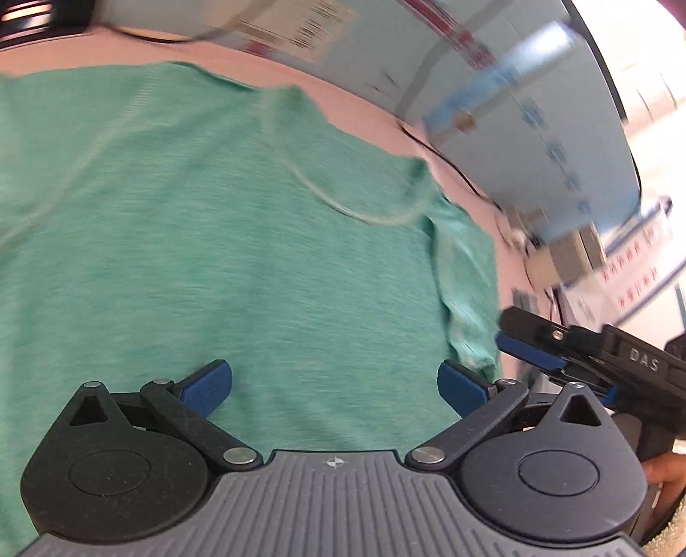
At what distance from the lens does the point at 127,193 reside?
0.148 metres

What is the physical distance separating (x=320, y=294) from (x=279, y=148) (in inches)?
4.70

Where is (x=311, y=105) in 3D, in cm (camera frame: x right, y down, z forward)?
(-2.0, -17.1, 27.0)

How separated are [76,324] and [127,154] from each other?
0.107m

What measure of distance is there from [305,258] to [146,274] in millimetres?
107

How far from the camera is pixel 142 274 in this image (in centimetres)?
14.1

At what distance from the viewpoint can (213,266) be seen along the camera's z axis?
0.171m

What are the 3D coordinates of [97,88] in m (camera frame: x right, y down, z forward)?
(-0.171, -0.143, 0.151)

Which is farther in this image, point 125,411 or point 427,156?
point 427,156

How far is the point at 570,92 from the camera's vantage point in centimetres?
27.2

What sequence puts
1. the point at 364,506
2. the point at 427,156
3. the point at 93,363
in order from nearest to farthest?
1. the point at 364,506
2. the point at 93,363
3. the point at 427,156

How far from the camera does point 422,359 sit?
254 mm

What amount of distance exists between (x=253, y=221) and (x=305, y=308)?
0.065 meters

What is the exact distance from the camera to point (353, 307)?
8.96 inches

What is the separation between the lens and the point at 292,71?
28.4 cm

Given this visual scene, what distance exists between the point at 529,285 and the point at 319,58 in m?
0.486

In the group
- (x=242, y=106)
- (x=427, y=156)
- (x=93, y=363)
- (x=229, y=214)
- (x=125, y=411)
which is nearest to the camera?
(x=125, y=411)

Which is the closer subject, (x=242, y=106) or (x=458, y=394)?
(x=458, y=394)

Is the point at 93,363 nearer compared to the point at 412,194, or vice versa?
the point at 93,363

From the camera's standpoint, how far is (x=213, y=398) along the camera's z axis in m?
0.119

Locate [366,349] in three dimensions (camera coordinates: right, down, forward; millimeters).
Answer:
(24, 45, 223)

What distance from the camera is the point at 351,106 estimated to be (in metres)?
0.324

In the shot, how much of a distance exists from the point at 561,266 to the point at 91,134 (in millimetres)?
595
